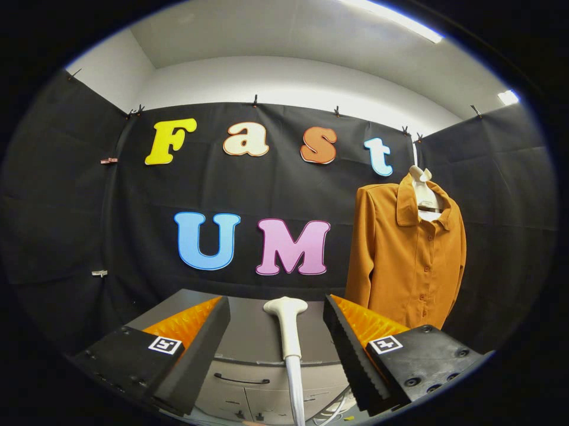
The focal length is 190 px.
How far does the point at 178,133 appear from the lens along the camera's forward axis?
88.5cm

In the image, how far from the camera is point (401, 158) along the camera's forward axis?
3.757ft

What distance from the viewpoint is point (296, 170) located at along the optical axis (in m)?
0.999

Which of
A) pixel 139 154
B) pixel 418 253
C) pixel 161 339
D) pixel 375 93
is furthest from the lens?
pixel 375 93

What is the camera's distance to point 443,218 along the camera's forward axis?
42.6 centimetres

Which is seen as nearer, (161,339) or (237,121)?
(161,339)

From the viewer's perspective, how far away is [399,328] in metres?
0.077

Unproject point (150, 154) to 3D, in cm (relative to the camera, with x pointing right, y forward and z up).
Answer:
(-74.0, 85.0, 38.9)

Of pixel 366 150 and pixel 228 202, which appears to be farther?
pixel 366 150

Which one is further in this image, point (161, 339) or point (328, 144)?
point (328, 144)

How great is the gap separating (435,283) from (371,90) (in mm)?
1649

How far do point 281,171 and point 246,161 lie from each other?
19.3cm

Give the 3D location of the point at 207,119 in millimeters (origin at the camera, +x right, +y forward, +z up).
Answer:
(-435, 926, 622)

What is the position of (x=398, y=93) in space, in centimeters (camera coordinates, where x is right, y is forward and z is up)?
(107.2, 122.7, 129.5)

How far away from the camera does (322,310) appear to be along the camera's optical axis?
1.544 feet

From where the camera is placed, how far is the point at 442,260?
41.4cm

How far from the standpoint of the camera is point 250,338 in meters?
0.332

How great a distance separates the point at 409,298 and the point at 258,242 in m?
0.710

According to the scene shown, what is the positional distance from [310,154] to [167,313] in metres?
1.040

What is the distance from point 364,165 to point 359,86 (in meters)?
0.877

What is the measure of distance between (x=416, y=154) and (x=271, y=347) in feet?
5.253

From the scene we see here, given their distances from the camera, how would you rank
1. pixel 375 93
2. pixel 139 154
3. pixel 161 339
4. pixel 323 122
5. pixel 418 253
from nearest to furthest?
pixel 161 339 → pixel 418 253 → pixel 139 154 → pixel 323 122 → pixel 375 93

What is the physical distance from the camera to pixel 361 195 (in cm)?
47.0
